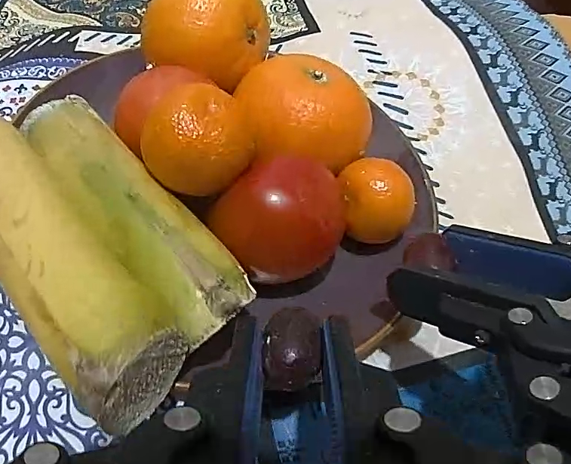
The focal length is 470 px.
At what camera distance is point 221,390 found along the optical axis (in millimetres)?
90

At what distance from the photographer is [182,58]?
185 mm

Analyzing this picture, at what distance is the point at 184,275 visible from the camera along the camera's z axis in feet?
0.42

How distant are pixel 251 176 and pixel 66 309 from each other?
7.5cm

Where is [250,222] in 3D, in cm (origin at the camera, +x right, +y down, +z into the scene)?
(-1.1, -0.3, 14.8)

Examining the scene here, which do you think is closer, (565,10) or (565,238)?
(565,238)

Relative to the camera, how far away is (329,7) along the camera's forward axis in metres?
0.30

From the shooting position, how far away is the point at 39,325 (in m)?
0.10

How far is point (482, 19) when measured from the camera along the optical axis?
0.942 ft

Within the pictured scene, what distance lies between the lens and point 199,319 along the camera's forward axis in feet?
0.40

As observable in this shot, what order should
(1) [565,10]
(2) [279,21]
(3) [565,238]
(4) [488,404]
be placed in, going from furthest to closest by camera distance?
(1) [565,10], (2) [279,21], (4) [488,404], (3) [565,238]

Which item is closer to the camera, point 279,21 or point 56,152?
point 56,152

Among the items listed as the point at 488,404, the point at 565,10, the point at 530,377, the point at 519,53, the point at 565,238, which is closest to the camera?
the point at 530,377

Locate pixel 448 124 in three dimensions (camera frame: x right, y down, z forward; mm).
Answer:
(93, -61, 249)

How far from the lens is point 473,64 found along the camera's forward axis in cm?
26.4

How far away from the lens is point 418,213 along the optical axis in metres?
0.20

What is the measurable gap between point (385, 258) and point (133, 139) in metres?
0.11

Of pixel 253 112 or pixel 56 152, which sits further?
pixel 253 112

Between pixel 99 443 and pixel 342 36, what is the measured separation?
266 millimetres

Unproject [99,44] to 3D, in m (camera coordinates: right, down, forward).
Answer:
(-0.109, -0.108, 0.239)

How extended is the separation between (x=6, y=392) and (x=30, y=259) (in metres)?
0.06

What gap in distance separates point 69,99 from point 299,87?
0.306ft

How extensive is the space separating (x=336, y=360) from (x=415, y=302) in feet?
0.16
